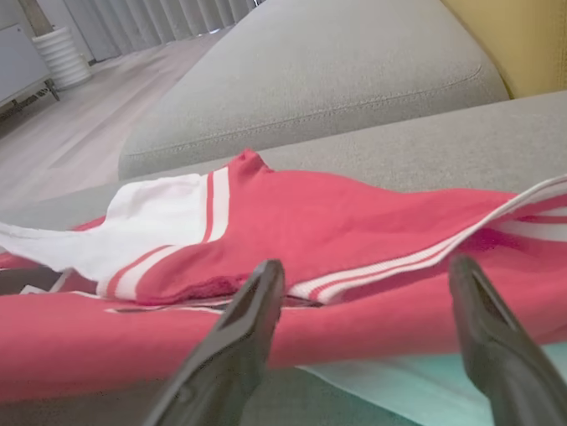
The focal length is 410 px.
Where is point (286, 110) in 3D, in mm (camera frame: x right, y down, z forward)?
(5, -132, 549)

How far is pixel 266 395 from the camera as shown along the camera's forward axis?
157 mm

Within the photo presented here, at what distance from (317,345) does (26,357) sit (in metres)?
0.10

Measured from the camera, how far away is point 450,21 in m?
0.67

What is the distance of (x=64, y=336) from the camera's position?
0.479ft

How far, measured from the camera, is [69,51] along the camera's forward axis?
10.834 feet

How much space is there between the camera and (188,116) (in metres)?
0.61

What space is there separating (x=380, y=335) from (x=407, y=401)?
1.36 inches

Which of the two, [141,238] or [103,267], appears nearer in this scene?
[103,267]

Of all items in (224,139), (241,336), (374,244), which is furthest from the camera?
(224,139)

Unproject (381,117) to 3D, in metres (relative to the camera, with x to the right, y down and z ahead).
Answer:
(0.121, -0.118, 0.505)

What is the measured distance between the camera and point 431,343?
0.12 metres

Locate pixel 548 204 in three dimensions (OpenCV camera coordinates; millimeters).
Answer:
(96, -4, 137)

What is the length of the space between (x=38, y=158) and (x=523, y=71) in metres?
2.08

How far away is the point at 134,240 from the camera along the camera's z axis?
240mm

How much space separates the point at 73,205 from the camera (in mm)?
403

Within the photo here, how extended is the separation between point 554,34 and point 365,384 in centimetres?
43.9

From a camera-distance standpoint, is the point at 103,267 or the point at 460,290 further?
the point at 103,267

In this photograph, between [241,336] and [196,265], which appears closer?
[241,336]

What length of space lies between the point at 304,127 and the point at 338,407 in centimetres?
43.1

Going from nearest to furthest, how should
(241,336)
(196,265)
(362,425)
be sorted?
(241,336) → (362,425) → (196,265)

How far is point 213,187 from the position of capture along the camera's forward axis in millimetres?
275

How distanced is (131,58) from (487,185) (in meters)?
3.86
